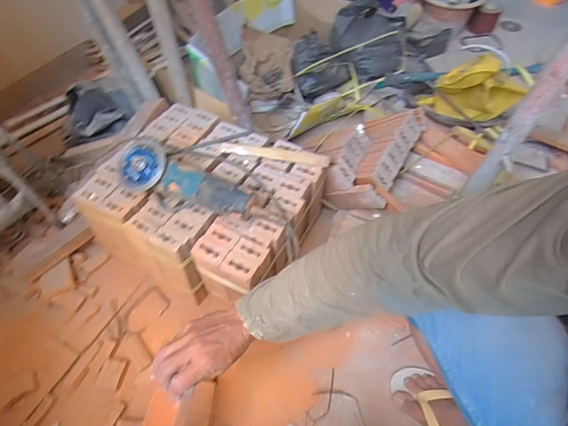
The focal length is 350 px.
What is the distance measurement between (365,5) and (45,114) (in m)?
1.090

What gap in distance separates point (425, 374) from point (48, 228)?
3.151ft

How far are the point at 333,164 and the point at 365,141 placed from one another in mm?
156

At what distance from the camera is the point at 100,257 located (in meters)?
0.879

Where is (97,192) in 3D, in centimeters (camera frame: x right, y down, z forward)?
(-38.0, -4.3, 72.0)

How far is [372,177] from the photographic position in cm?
81.6

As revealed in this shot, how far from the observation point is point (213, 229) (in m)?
0.673

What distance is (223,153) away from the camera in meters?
0.778

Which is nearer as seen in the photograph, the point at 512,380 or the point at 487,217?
the point at 487,217

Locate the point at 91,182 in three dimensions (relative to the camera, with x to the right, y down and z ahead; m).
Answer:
(-0.400, -0.063, 0.734)

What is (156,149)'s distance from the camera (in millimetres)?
659

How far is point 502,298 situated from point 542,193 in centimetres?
10.9

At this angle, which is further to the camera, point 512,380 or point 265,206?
point 265,206

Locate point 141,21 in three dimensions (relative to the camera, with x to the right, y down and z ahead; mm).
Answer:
(-481, -646, 1193)

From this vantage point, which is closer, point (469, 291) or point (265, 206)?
point (469, 291)

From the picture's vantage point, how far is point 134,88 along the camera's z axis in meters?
0.974

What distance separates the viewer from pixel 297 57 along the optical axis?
1.189m

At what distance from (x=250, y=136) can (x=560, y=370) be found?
0.670m

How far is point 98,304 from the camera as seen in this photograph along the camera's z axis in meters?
0.805

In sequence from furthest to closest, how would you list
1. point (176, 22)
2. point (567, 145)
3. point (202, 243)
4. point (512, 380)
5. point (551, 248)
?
1. point (176, 22)
2. point (567, 145)
3. point (202, 243)
4. point (512, 380)
5. point (551, 248)

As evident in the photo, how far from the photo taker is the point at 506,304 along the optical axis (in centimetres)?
33.8

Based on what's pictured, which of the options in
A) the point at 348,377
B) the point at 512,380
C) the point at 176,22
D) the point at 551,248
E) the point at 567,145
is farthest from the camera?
the point at 176,22

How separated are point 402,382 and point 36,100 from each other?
1.537 metres
